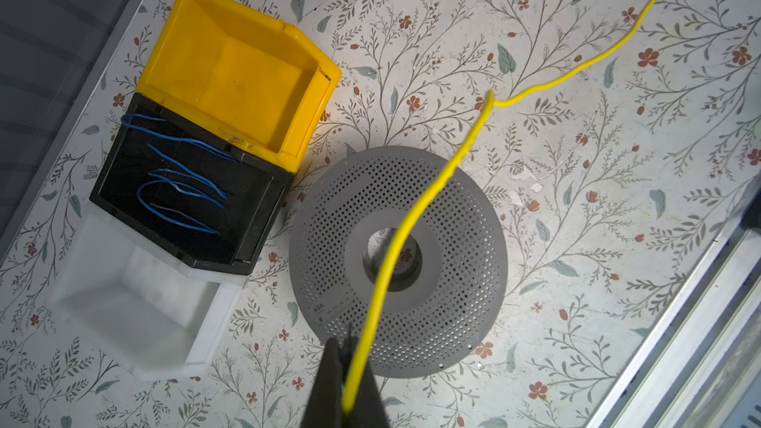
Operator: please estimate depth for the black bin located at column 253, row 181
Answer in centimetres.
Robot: Approx. 36 cm.
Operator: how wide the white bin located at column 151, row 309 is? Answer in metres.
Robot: Approx. 0.12 m.
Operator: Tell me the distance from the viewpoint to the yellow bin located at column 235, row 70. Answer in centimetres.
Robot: Approx. 37 cm.
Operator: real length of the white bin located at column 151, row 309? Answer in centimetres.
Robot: Approx. 18 cm.
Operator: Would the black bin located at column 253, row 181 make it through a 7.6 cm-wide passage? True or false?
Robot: False.
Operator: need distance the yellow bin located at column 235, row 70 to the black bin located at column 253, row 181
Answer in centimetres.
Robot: Approx. 13 cm.
